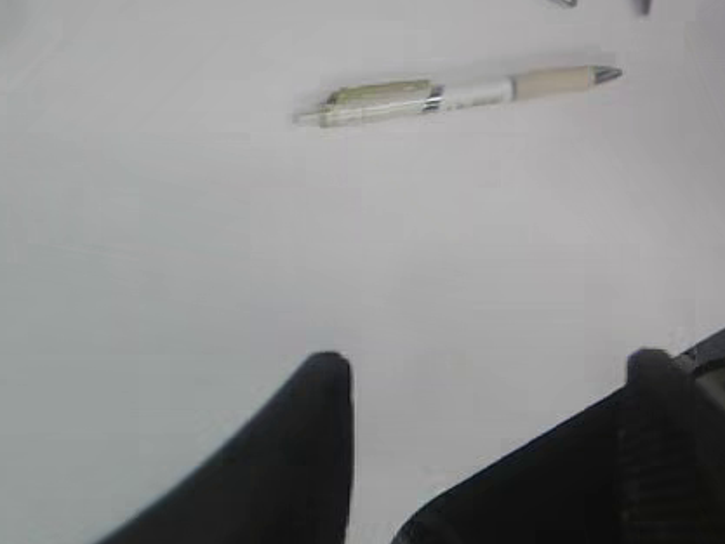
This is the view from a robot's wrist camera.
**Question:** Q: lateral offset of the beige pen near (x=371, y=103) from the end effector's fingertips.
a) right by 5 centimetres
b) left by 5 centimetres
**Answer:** b) left by 5 centimetres

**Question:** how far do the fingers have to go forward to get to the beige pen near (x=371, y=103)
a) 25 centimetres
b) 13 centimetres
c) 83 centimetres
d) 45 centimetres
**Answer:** a) 25 centimetres

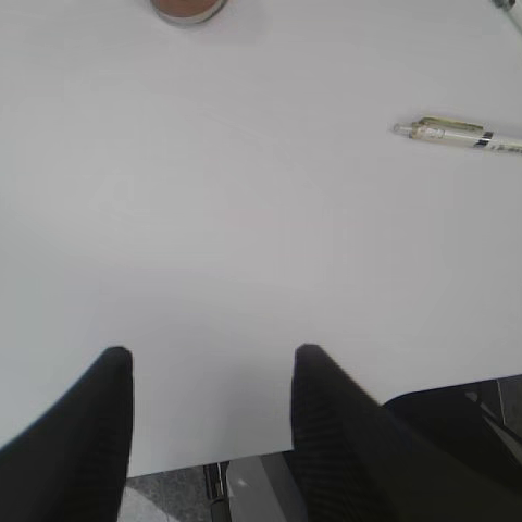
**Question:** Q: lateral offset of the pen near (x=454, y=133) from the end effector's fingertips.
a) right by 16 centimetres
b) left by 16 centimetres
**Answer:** a) right by 16 centimetres

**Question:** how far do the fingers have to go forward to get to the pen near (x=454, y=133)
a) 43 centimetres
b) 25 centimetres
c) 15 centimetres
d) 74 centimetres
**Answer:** b) 25 centimetres

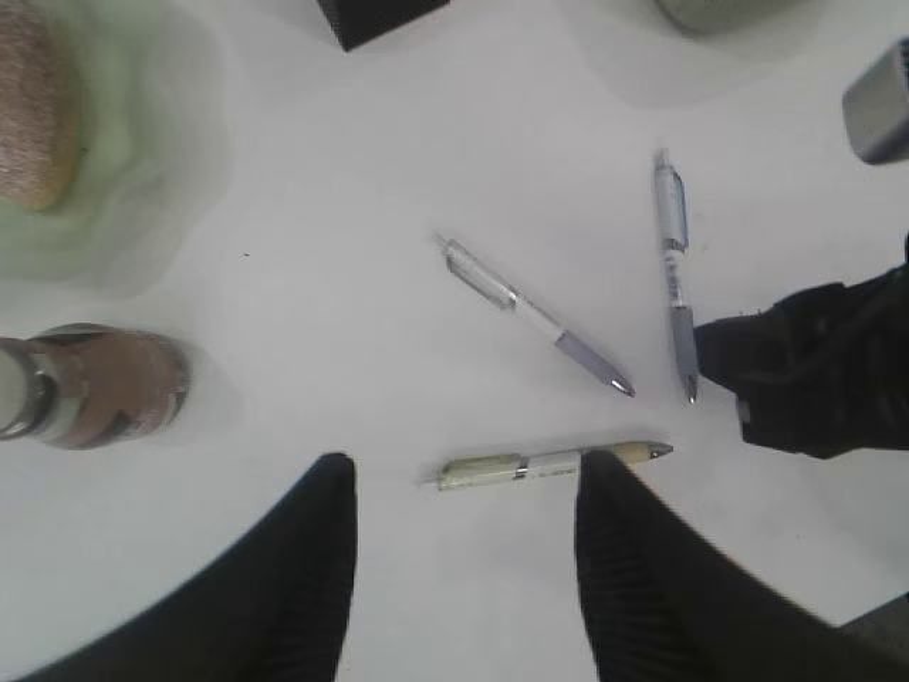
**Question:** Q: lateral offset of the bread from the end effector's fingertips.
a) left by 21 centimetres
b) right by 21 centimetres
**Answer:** a) left by 21 centimetres

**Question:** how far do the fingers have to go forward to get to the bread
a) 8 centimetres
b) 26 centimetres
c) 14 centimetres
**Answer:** b) 26 centimetres

